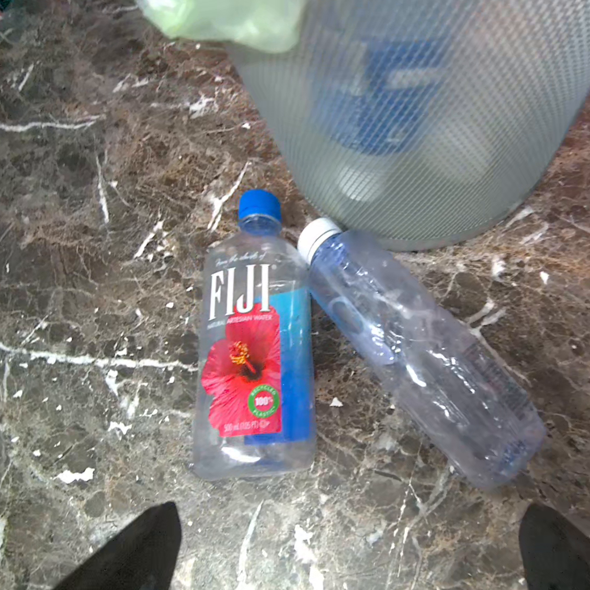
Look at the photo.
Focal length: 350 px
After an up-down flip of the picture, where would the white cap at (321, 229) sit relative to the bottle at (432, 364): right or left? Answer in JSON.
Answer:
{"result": "left"}
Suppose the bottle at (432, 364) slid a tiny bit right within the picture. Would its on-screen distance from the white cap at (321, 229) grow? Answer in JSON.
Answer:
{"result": "yes"}
